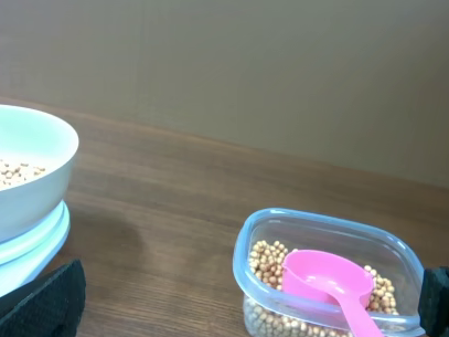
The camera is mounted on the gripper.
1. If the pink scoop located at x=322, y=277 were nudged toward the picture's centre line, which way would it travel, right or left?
left
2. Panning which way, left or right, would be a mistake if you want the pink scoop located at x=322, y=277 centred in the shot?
left
